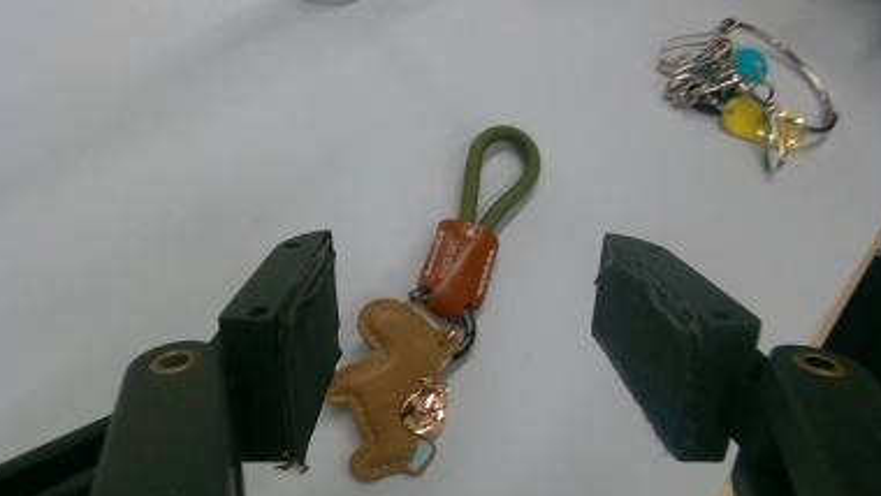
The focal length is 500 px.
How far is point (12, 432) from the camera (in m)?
0.146
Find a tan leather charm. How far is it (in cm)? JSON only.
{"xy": [413, 344], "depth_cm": 16.8}
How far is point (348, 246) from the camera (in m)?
0.198
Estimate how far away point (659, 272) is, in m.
0.091
